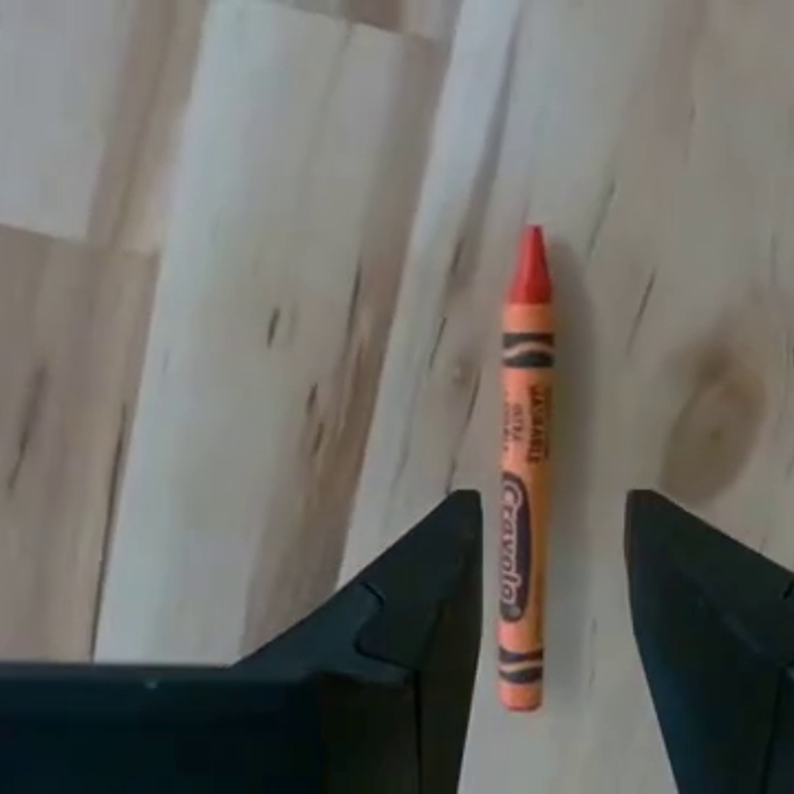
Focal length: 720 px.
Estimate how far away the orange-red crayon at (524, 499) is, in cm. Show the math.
Physical size ≈ 9.3 cm
Edge pixels: (521, 711), (530, 226)
Size in pixels = sqrt((530 - 521)^2 + (711 - 226)^2) = 485 px
Depth = focal length * physical size / size in pixels = 720 * 9.3 / 485 = 13.8 cm
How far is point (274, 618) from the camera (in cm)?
14.1
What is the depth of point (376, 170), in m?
0.13
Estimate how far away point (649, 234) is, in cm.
13.5
